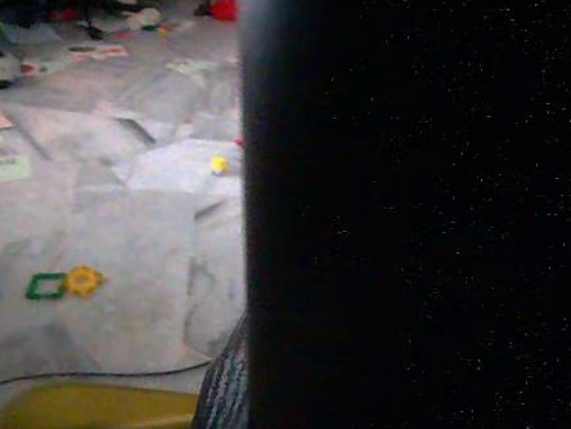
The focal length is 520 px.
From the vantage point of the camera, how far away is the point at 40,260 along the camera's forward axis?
3.771 feet

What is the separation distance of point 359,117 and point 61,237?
1272mm

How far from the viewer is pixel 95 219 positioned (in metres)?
1.27

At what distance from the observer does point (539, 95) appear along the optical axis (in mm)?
47

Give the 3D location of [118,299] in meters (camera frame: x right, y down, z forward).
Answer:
(-0.335, 0.173, 1.073)

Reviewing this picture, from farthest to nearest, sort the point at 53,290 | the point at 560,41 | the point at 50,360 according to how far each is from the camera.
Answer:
1. the point at 53,290
2. the point at 50,360
3. the point at 560,41

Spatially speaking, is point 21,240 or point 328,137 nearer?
point 328,137

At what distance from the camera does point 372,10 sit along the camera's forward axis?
0.163ft

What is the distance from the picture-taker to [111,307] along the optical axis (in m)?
1.06

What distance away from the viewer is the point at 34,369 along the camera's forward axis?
0.93 metres

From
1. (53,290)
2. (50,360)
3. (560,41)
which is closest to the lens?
(560,41)

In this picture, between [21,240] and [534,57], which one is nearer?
[534,57]

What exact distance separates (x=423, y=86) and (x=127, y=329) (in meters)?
1.04

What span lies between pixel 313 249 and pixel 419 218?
0.038ft

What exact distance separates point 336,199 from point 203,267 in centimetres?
113.0

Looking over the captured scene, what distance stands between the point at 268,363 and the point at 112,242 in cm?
121.8

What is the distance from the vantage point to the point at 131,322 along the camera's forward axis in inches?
40.37

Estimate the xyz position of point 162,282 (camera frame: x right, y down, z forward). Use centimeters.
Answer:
(-25.8, 14.5, 111.8)

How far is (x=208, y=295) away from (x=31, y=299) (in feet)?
1.14

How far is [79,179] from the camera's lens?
4.596 feet

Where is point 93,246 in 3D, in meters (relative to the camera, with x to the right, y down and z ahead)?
(-0.429, 0.073, 1.196)

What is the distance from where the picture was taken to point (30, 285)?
3.569ft
